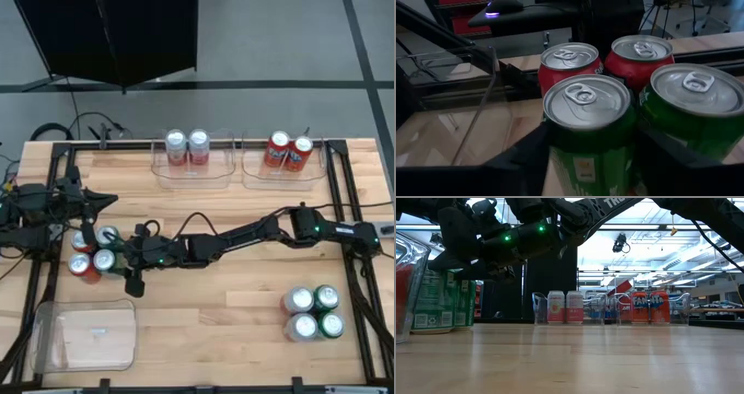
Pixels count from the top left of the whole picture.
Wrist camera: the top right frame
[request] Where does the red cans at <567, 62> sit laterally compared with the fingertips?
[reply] Around 1.4 cm left.
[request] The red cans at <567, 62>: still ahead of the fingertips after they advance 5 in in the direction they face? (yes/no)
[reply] no
